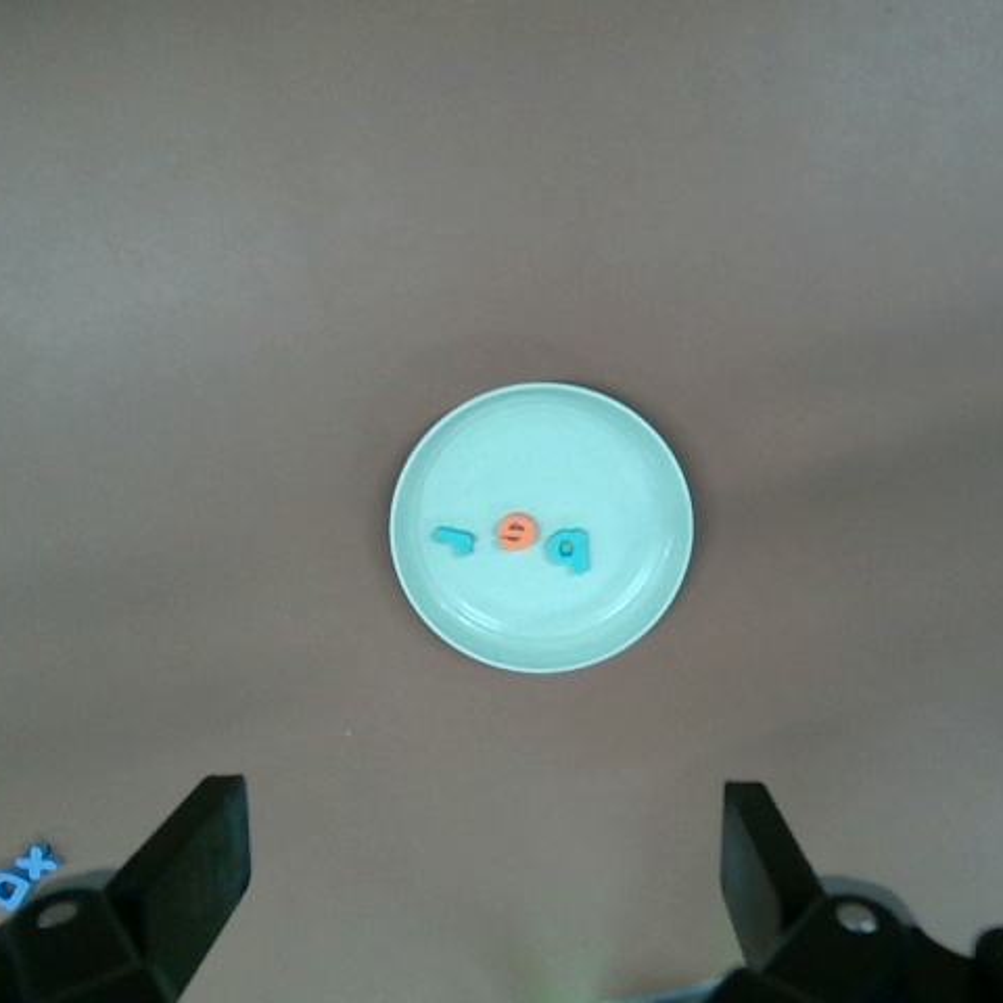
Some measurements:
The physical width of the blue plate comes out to 198 millimetres.
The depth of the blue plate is 549 millimetres.
